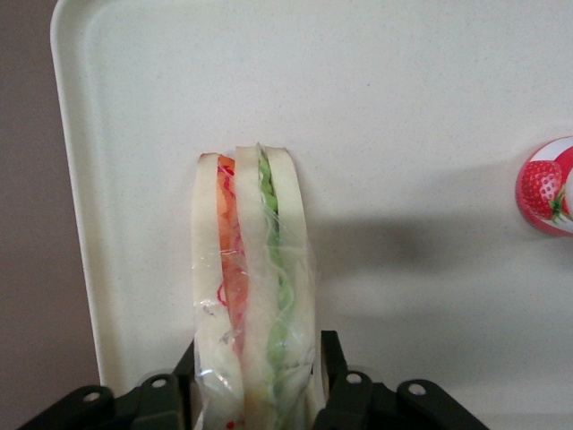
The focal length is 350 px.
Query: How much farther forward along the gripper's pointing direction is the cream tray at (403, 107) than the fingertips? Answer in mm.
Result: Close to 30 millimeters.
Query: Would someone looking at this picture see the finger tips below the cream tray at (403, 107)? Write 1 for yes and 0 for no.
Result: 1.
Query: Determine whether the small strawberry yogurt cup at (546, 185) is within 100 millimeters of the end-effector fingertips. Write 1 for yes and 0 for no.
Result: 0
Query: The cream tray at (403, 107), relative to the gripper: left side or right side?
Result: The answer is right.
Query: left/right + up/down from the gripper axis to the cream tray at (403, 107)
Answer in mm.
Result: Move the gripper 70 millimeters to the right and 106 millimeters up.
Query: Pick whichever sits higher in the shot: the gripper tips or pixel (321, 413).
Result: In the shot, the gripper tips appear higher than pixel (321, 413).
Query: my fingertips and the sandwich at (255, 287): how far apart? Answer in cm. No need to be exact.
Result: Around 5 centimeters, I'd say.
